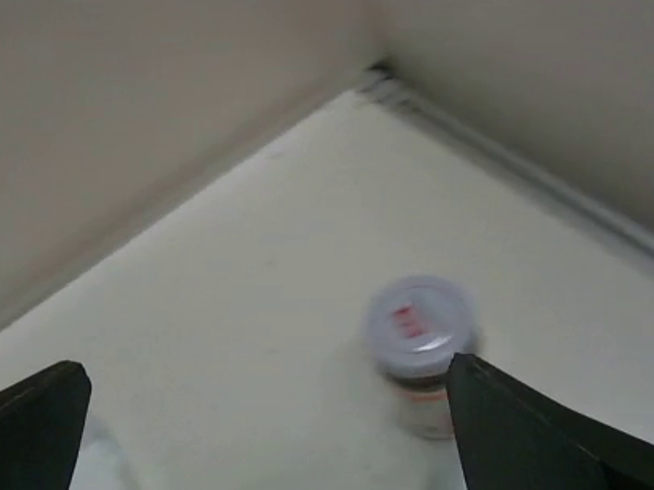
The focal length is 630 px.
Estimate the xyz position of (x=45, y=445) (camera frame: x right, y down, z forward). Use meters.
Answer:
(-0.055, 0.040, 0.118)

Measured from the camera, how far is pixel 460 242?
1.624 ft

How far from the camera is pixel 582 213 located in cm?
49.1

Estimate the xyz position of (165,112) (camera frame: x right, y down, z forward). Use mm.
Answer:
(-153, -125, 599)

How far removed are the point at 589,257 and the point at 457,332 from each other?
0.17m

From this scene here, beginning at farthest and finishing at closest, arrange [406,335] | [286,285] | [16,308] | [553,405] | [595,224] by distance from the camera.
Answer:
[16,308] > [286,285] > [595,224] > [406,335] > [553,405]

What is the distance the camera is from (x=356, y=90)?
66.4 centimetres

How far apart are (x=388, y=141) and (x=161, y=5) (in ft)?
0.76

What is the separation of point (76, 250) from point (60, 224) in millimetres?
35

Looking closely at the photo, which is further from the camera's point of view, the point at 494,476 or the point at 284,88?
the point at 284,88

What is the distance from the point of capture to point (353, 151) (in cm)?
60.2

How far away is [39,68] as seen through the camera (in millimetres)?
512

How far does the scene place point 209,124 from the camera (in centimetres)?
63.1

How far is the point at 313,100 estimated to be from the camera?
2.217 ft

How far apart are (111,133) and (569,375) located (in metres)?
0.43

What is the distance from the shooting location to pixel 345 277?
504mm

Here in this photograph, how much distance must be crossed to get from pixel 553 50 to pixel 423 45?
0.17 meters

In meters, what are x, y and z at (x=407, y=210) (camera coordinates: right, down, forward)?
(0.066, -0.028, 0.532)

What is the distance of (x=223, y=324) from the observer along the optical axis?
50.8 cm

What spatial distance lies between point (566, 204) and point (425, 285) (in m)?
0.20

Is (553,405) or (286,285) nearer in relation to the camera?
(553,405)

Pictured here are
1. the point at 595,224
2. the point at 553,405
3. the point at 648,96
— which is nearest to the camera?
the point at 553,405
